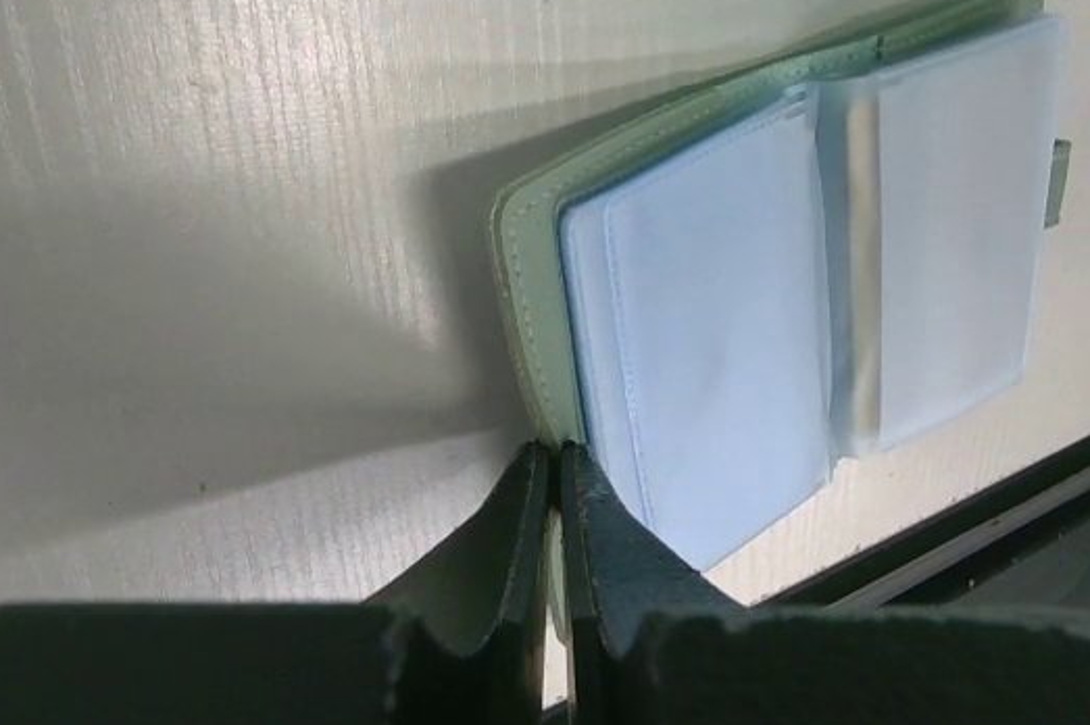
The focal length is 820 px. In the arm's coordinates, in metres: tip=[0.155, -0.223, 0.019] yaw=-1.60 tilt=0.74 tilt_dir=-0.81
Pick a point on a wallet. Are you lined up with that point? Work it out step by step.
Wallet: pixel (774, 280)
Where the gripper would land if it went straight down: (522, 434)
Error right in the image ≈ 0.049 m
Error up in the image ≈ 0.026 m
Image right, in the arm's axes = (cos(yaw), sin(yaw)) = (cos(-1.60), sin(-1.60)) = (-0.029, -1.000)
Image up, in the arm's axes = (-sin(yaw), cos(yaw)) = (1.000, -0.029)
Move = error right · image right + error up · image up = 0.049 · (-0.029, -1.000) + 0.026 · (1.000, -0.029) = (0.025, -0.050) m
Goal = tip + move = (0.155, -0.223) + (0.025, -0.050) = (0.180, -0.273) m
Length of the move = √(0.025² + (-0.050)²) = 0.056 m
Lined up (within 0.02 m)? 0.056 ≥ 0.02, so no
